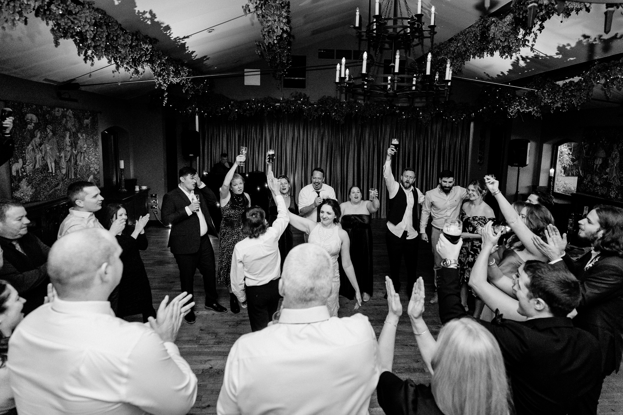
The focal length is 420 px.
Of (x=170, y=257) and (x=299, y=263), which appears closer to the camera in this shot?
(x=299, y=263)

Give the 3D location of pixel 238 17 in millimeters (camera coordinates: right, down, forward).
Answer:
(-990, -2582, 5695)

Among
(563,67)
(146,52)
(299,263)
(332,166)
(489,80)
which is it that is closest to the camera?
(299,263)

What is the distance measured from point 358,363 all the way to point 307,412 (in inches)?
8.5

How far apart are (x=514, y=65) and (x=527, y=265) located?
6.25 metres

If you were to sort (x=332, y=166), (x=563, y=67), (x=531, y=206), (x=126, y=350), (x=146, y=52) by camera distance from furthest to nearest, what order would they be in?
(x=332, y=166) → (x=563, y=67) → (x=146, y=52) → (x=531, y=206) → (x=126, y=350)

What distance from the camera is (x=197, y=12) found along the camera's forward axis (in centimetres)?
491

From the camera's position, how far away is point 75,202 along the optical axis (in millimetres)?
3201

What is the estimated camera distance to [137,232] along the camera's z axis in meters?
3.33

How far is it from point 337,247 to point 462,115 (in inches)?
247

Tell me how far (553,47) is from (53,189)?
695cm

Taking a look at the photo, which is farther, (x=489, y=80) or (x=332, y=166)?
(x=332, y=166)

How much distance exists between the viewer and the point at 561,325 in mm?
1543

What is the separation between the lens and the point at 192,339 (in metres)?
3.72

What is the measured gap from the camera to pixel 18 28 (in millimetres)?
3600

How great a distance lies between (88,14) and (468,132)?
344 inches

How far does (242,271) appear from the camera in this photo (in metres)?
3.04

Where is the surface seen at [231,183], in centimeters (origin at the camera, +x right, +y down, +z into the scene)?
(-82, -24, 431)

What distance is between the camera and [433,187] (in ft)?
34.0

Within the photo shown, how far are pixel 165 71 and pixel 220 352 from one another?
3.73m

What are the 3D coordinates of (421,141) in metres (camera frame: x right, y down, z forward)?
(2.68, -1.61, 10.26)

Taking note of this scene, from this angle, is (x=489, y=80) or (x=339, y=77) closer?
(x=339, y=77)

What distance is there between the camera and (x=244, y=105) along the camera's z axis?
8.41m
